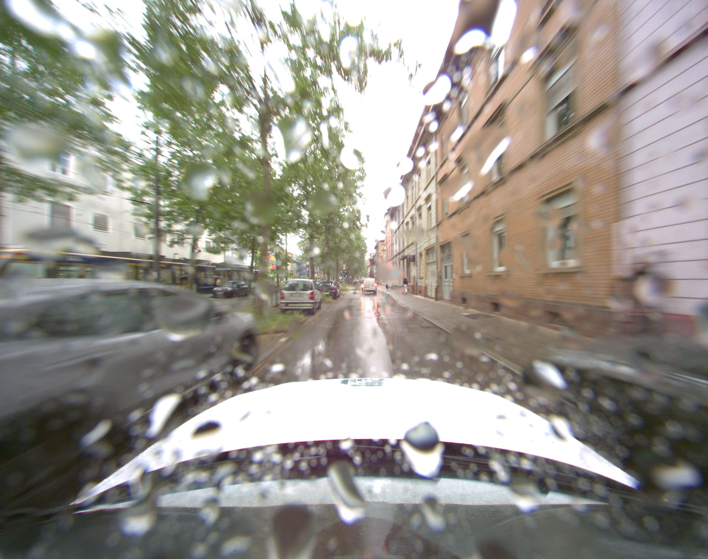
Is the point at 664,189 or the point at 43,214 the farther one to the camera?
the point at 43,214

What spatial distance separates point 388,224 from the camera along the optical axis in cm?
4658

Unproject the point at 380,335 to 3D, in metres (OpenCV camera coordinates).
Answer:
(0.59, 1.56, 7.36)

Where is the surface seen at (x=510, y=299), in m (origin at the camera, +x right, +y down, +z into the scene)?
(4.89, 0.68, 8.53)

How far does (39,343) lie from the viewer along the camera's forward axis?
165 centimetres

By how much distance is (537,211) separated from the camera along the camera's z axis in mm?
7353

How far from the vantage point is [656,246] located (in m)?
4.39

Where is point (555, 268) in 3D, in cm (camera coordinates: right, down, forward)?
(488, -23, 658)

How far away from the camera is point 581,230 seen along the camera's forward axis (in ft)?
19.3

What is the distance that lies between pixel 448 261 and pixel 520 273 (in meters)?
7.31

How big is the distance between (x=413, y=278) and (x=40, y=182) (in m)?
23.9

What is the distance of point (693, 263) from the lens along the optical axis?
3.90 meters

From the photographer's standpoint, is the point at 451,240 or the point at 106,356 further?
the point at 451,240

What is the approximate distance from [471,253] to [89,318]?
1209cm

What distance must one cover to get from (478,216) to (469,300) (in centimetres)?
362

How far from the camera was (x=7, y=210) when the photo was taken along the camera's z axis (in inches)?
671

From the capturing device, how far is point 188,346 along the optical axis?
281 cm

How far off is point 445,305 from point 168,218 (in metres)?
17.7

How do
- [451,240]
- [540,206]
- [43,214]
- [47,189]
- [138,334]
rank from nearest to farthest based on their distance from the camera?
[138,334] → [47,189] → [540,206] → [451,240] → [43,214]

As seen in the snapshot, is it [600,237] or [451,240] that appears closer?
[600,237]

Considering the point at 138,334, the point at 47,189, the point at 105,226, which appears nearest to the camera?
the point at 138,334

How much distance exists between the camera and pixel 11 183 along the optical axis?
239 centimetres

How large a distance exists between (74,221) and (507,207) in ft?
98.1
